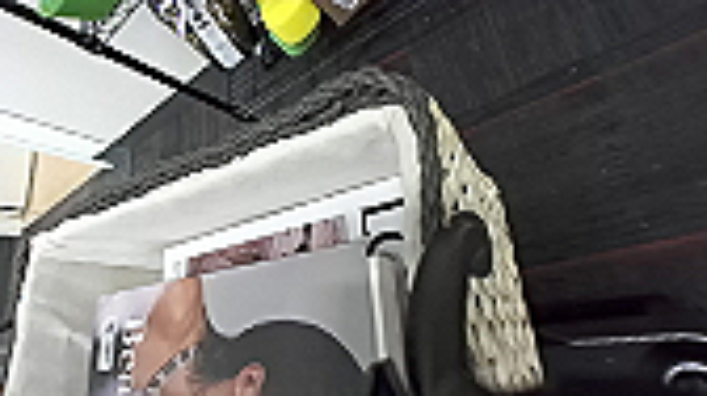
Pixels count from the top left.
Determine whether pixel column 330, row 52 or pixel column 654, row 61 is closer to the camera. pixel column 654, row 61
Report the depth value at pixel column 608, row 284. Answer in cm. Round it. 64 centimetres
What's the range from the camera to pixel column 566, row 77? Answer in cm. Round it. 75 centimetres
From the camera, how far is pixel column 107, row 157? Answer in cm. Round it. 205 centimetres
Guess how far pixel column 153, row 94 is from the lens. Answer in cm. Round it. 177 centimetres
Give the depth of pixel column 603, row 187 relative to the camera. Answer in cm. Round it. 68 centimetres
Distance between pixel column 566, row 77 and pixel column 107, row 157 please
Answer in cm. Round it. 220 centimetres
